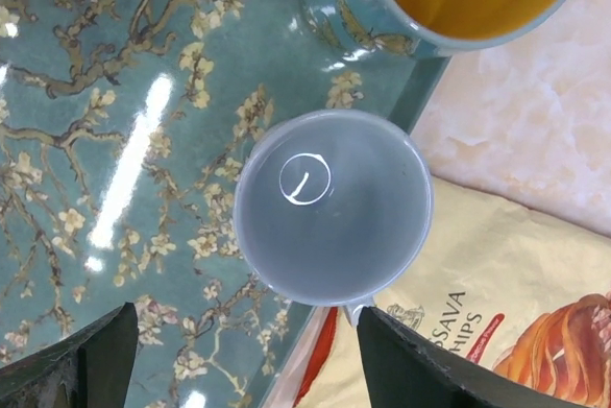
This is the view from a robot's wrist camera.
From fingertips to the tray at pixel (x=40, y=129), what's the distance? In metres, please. 0.193 metres
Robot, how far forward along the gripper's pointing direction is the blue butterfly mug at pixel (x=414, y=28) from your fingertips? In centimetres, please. 7.4 centimetres
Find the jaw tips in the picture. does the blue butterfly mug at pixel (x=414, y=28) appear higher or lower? higher
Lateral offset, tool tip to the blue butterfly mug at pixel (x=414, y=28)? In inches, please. right 2.2 inches
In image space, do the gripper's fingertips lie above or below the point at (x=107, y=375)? above
